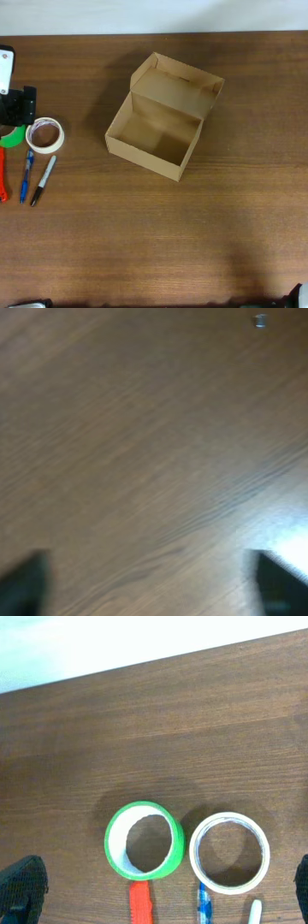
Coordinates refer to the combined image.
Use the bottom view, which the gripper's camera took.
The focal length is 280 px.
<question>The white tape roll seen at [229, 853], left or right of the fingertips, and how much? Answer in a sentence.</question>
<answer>Centering the tool tip on the white tape roll seen at [229, 853] calls for a sideways translation of 6.9 centimeters right.</answer>
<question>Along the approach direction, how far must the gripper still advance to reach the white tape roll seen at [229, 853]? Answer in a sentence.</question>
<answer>Depth-wise, along the approach, the white tape roll seen at [229, 853] lies in front of the fingers by 19.2 centimeters.</answer>
